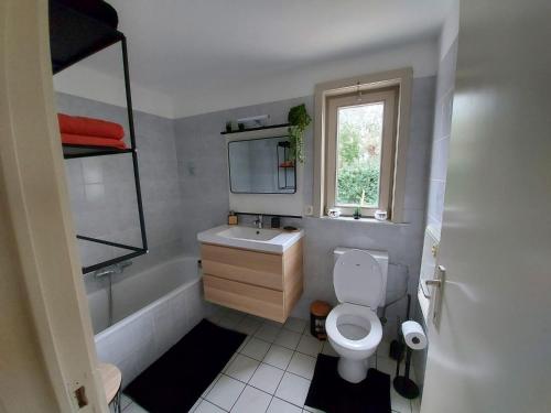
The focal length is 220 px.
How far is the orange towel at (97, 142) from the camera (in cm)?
77.5
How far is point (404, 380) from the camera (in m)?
1.38
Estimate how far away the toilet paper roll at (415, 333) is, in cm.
115.4
